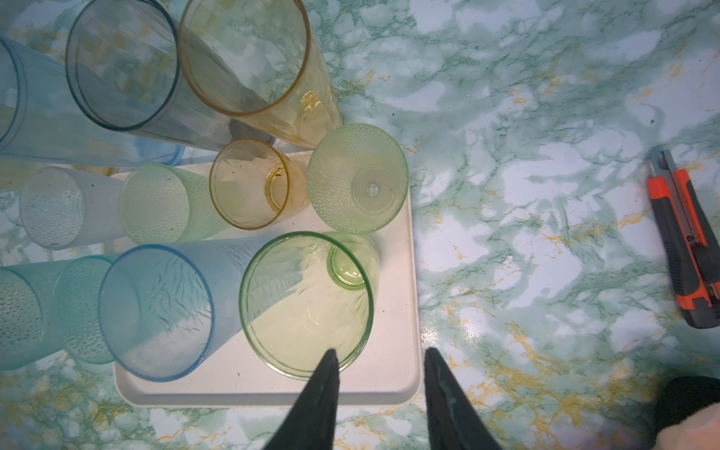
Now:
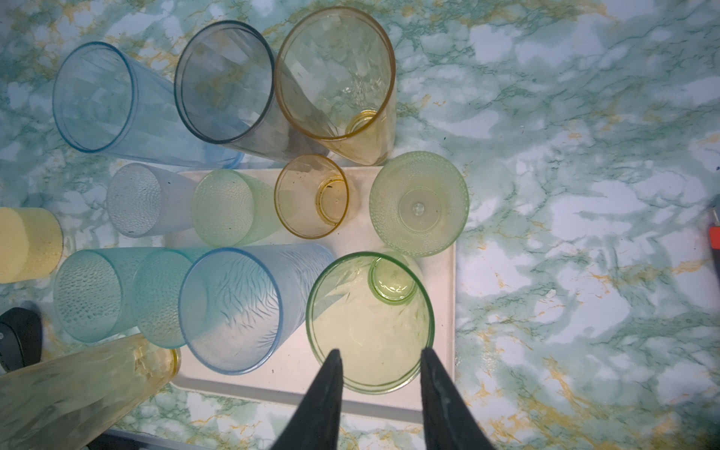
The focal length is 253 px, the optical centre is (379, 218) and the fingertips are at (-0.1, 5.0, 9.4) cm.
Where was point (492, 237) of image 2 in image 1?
[448, 210]
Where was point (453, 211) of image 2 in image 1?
[398, 185]
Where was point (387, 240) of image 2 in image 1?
[331, 221]
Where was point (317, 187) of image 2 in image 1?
[265, 177]
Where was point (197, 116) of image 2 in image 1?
[101, 103]
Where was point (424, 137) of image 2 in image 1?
[372, 115]
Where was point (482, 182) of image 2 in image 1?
[434, 156]
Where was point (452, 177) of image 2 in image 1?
[391, 148]
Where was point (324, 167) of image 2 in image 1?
[268, 154]
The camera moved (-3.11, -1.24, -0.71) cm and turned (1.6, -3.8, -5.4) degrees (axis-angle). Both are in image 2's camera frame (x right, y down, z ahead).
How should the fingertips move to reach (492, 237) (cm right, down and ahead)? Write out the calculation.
Same point in image 1: (448, 210)
Lens distortion: small
Corrected for the turn = (448, 210) rotated by (-1.6, 3.8, 5.4) degrees = (466, 224)
Disparity in x = 466 - 492 = -26 px
Pixels from centre = 466 - 379 = 87 px
Depth = (focal length * move right - pixels from centre * move ahead) / disparity = (253 * (-3.11) - 87 * (-0.71)) / (-26) = (-786.83 - (-61.77)) / (-26) = -725.06 / (-26) = 27.9 cm
Right of the camera: about 12.3 cm
Down from the camera: about 2.0 cm
From the fingertips = (right, down, depth) - fingertips = (12.3, 2.0, 27.9) - (-0.1, 5.0, 9.4) = (12.4, -3.0, 18.5) cm
Between the fingers? no
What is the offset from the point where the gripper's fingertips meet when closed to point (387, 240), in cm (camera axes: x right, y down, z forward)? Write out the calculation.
Same point in image 1: (331, 221)
Lens distortion: small
Corrected for the turn = (331, 221) rotated by (-1.6, 3.8, 5.4) degrees = (348, 224)
Disparity in x = 348 - 387 = -39 px
Pixels from centre = 348 - 379 = -31 px
Depth = (focal length * move right - pixels from centre * move ahead) / disparity = (253 * (-3.11) - (-31) * (-0.71)) / (-39) = (-786.83 - 22.01) / (-39) = -808.84 / (-39) = 20.7 cm
Right of the camera = (x - centre x) * depth / focal length = (387 - 379) * 20.7 / 253 = 0.7 cm
Down from the camera = (y - centre y) * depth / focal length = (240 - 218) * 20.7 / 253 = 1.8 cm
From the fingertips = (right, down, depth) - fingertips = (0.7, 1.8, 20.7) - (-0.1, 5.0, 9.4) = (0.8, -3.2, 11.3) cm
Between the fingers? no
